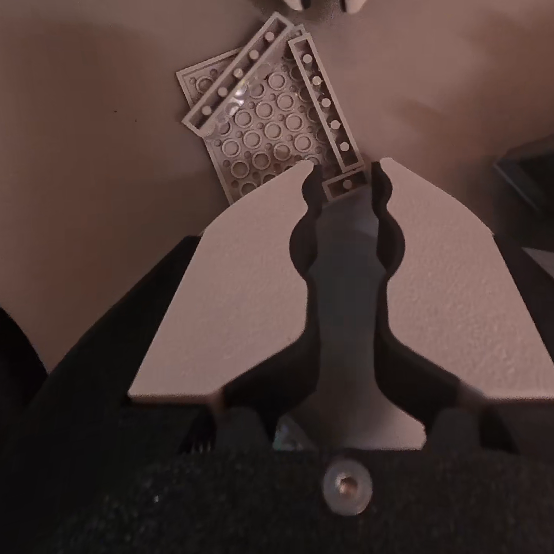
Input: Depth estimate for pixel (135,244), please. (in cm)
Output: 16.1 centimeters
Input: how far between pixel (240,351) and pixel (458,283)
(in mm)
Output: 43 millimeters
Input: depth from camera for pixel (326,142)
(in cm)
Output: 14.4 centimeters
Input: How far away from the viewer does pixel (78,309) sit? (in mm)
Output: 167 millimeters
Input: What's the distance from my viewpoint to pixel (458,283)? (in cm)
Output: 7.9 centimeters
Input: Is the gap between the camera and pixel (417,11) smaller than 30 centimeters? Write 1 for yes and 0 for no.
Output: 1
